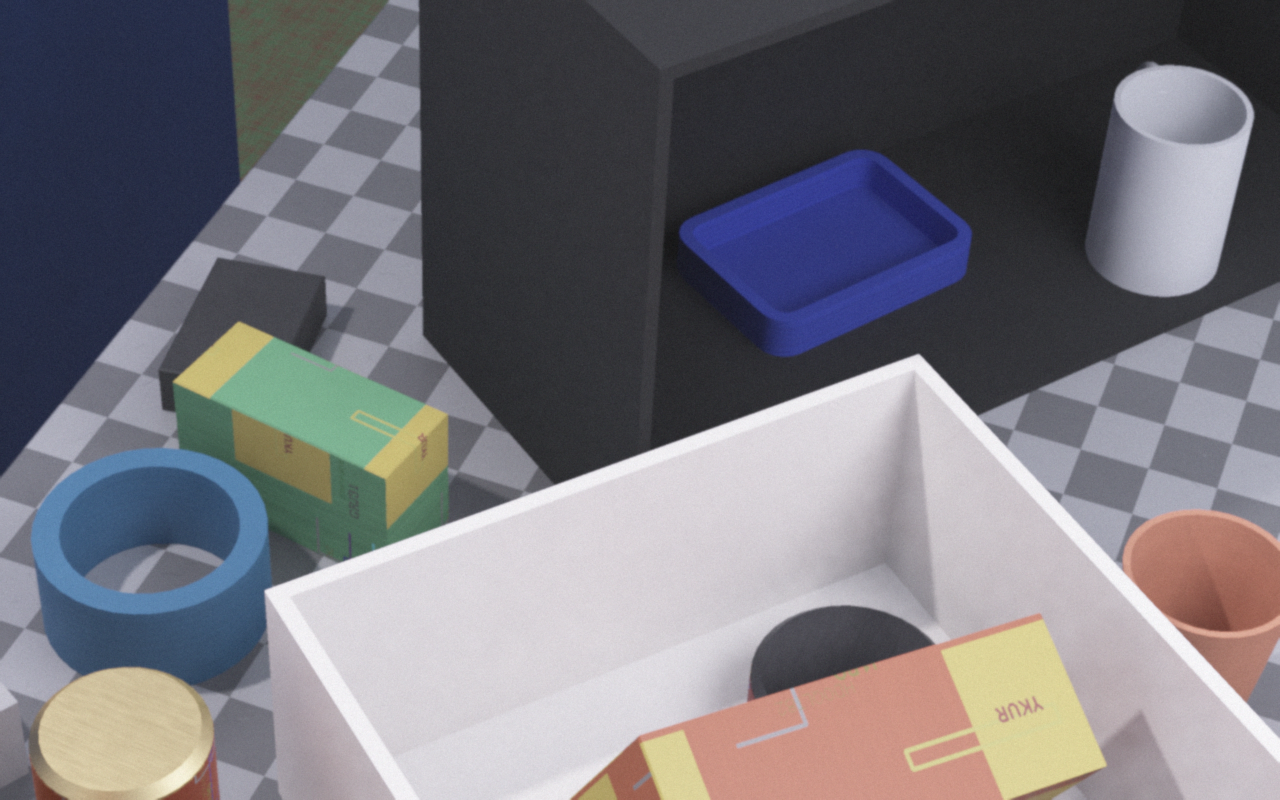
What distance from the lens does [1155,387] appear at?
1.34 m

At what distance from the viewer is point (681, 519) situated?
1.14 meters

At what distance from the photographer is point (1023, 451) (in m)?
1.30

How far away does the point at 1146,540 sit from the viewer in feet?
3.77

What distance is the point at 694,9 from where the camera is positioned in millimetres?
1078

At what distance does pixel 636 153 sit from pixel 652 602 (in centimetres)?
20.0

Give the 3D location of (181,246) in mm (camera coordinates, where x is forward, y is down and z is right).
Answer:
(1917, -107, -319)

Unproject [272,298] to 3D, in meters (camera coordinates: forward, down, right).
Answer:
(1.317, -0.048, -0.175)

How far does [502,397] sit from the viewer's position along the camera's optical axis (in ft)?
4.22

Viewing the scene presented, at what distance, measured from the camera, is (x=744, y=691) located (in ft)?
3.87

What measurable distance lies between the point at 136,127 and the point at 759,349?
62.1 cm

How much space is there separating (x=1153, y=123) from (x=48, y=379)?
76.1 cm

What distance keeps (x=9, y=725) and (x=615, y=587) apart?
25.2cm

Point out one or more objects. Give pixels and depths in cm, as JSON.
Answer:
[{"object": "tray", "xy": [822, 252], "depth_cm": 138.8}]

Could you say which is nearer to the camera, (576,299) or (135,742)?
(135,742)

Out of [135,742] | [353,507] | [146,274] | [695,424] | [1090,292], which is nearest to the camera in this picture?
[135,742]

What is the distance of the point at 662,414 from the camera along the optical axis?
1299 mm

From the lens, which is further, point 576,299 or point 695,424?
point 695,424
